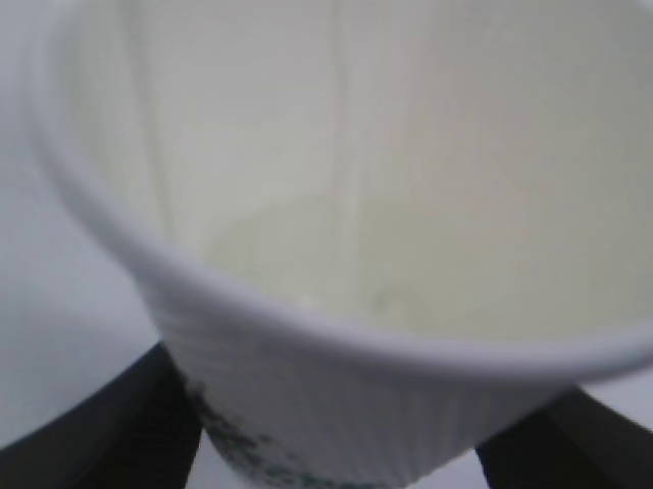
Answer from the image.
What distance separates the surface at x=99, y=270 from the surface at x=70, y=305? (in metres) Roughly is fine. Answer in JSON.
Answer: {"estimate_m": 0.02}
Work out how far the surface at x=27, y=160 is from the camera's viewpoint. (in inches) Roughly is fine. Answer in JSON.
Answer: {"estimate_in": 12}
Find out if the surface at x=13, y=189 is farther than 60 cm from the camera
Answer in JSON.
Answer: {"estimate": false}
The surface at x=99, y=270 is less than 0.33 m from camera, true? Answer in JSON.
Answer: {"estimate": true}
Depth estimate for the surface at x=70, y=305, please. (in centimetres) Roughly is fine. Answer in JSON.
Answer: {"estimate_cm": 23}
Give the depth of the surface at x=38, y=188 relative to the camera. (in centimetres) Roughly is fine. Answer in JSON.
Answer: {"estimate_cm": 28}
